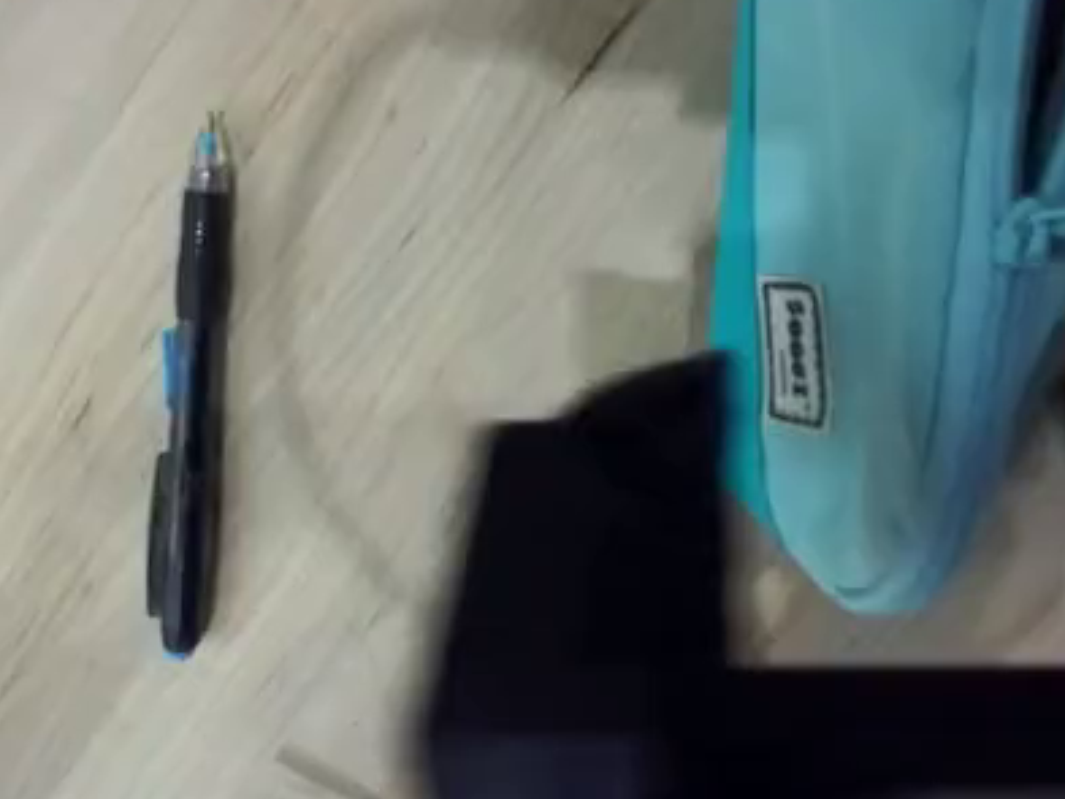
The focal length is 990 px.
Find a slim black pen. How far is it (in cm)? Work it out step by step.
Pixel: (191, 410)
Opposite edges: (175, 656), (211, 116)
Size in pixels = √((211 − 175)² + (656 − 116)²) = 541 px
True size ≈ 14.7 cm
Depth = focal length × true size ÷ size in pixels = 990 × 14.7 ÷ 541 = 26.9 cm
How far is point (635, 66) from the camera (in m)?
0.255
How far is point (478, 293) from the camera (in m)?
0.265
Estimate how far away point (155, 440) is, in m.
0.273
